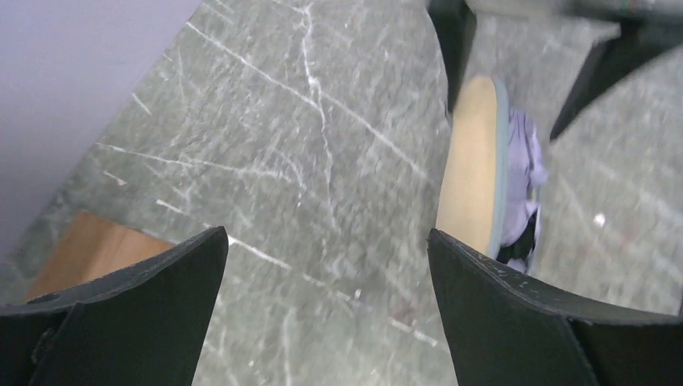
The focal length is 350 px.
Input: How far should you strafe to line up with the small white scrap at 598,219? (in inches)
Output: 10.0 inches to the right.
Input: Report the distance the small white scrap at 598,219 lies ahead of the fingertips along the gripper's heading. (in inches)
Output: 4.4 inches.
